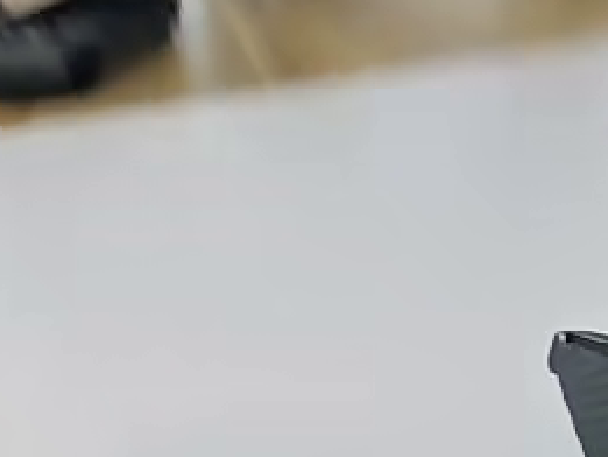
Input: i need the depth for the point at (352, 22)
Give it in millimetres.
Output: Depth: 545 millimetres.
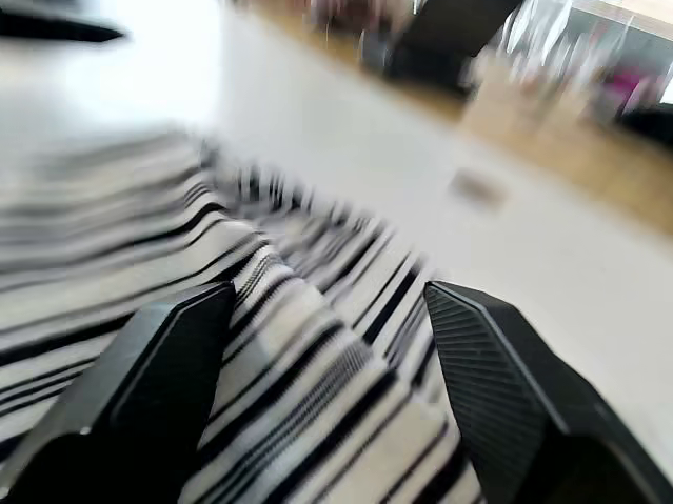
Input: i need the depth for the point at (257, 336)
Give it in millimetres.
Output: Depth: 93 millimetres.
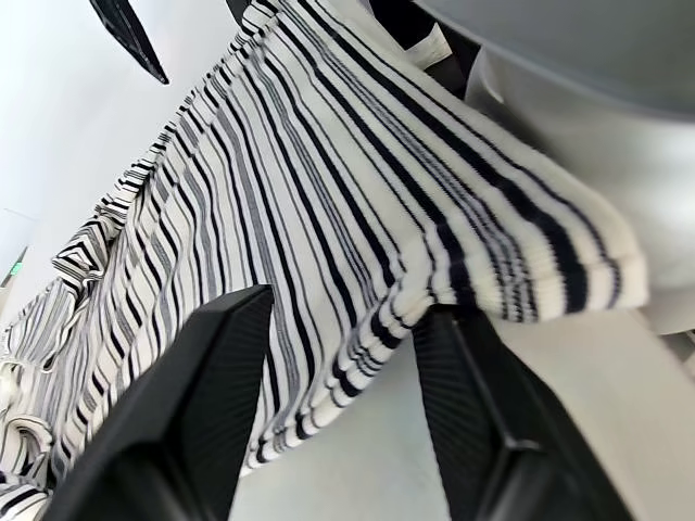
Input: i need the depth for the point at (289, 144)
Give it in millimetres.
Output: Depth: 191 millimetres.
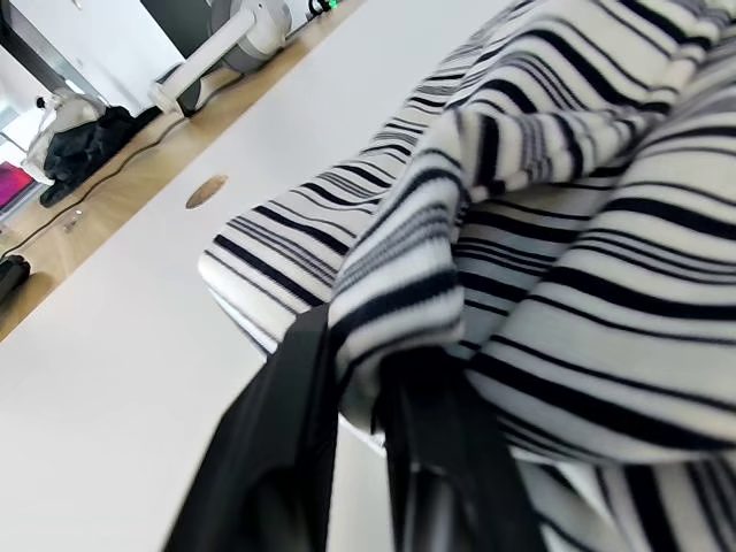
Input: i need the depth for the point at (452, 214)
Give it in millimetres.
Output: Depth: 76 millimetres.
